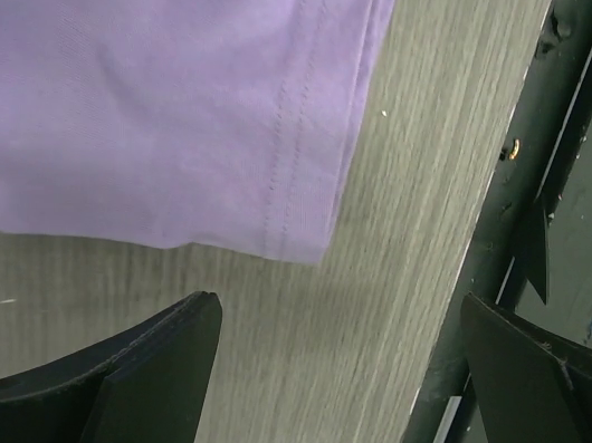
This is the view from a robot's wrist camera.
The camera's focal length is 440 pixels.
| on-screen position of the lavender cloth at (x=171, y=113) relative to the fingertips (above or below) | Above. |
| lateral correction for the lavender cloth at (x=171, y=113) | Left. |
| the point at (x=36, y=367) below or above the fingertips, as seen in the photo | Below. |
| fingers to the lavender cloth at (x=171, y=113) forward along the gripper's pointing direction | 1.4 inches. |
